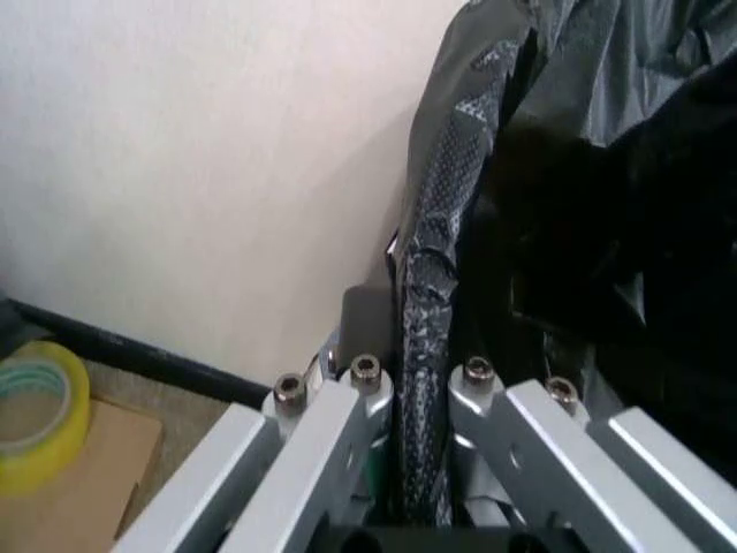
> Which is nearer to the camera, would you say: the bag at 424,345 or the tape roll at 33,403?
The bag is in front.
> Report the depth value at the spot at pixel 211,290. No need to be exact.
It's about 50 centimeters away.
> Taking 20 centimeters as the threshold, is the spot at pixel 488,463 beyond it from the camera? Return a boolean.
false
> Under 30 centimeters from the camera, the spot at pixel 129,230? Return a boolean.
false
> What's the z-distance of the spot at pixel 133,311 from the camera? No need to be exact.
It's 52 centimeters away.
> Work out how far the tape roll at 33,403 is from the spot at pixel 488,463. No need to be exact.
Estimated: 54 centimeters.
